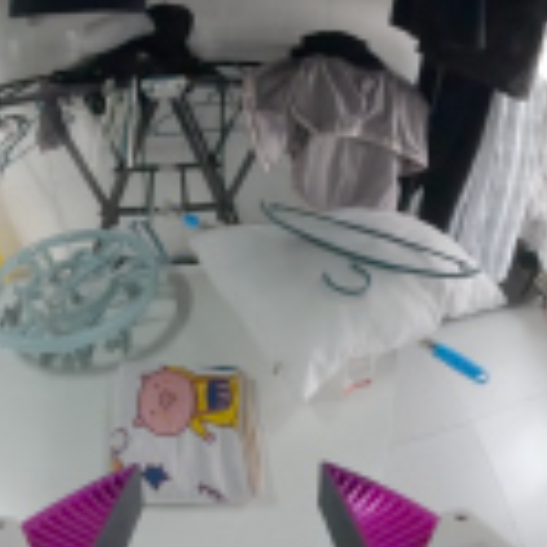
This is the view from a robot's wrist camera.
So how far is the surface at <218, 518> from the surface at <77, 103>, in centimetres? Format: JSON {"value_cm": 145.5}
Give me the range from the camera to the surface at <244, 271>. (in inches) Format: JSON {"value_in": 22.3}
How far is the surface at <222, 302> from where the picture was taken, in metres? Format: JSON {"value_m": 0.673}
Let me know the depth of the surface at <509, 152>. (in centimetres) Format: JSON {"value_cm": 137.9}
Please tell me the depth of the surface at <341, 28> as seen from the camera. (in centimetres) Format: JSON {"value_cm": 145.7}
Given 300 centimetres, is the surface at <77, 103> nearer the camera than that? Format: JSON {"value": true}
